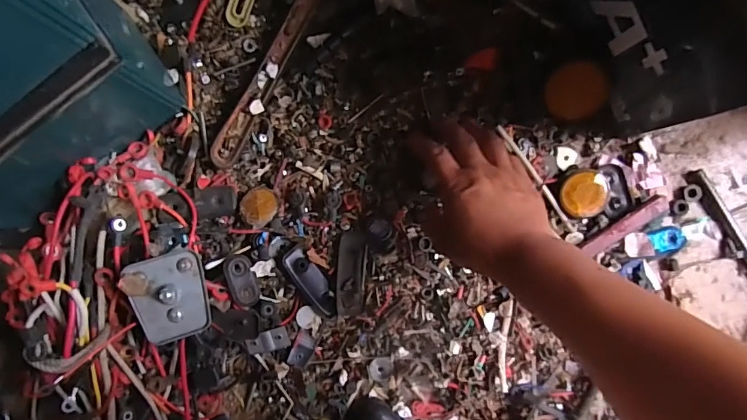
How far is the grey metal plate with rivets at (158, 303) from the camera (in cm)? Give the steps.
Edges: (153, 257), (182, 339)
Actual size ≈ 8.2 cm
Apparent size = √((182 - 153)² + (339 - 257)²) = 87 px
Focal length ≈ 450 px
Depth = focal length × actual size / apparent size = 450 × 8.2 / 87 = 42.4 cm
